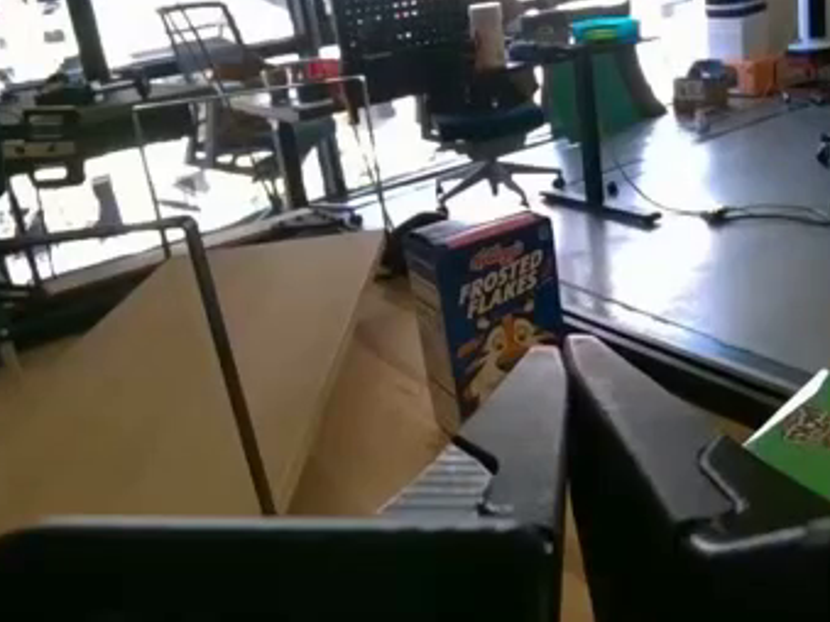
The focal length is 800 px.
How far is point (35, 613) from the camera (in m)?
0.037
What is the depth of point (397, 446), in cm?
45.7
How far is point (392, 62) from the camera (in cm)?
253.9
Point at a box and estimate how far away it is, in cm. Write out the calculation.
Position in the image: (483, 265)
Endpoints: (422, 331), (562, 311)
Apparent span = √((562 - 422)² + (331 - 311)²) = 141 px
True span ≈ 7.9 cm
Distance from the camera = focal length × true span / apparent span = 800 × 7.9 / 141 = 44.8 cm
